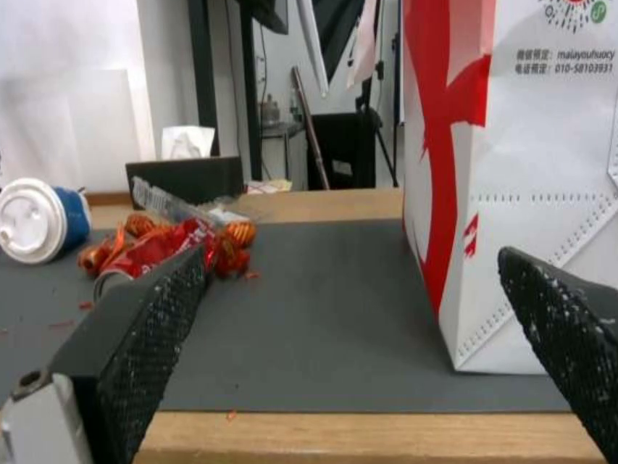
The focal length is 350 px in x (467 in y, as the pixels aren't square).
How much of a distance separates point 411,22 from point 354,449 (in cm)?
27.9

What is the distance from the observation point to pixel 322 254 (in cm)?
48.8

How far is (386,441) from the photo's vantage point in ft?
0.658

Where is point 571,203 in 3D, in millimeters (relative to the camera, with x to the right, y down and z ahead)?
(160, -13, 206)

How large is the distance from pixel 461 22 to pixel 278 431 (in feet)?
0.742

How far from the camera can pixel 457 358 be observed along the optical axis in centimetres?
23.7

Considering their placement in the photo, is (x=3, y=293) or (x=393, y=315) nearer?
(x=393, y=315)

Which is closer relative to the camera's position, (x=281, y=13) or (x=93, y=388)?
(x=93, y=388)

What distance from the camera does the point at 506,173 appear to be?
8.23 inches

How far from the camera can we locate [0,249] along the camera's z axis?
0.588 metres

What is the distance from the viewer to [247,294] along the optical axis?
15.44 inches

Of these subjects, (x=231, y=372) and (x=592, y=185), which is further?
(x=231, y=372)

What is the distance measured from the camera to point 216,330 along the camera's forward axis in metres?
0.330

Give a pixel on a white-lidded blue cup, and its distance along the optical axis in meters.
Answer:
(35,219), 0.503 meters

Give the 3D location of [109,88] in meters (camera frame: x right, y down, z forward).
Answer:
(-0.454, -0.244, 0.808)

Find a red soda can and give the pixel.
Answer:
(153, 256)

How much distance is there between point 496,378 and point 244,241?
359 mm

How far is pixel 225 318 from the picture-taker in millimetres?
350

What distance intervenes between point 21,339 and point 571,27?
1.581 ft
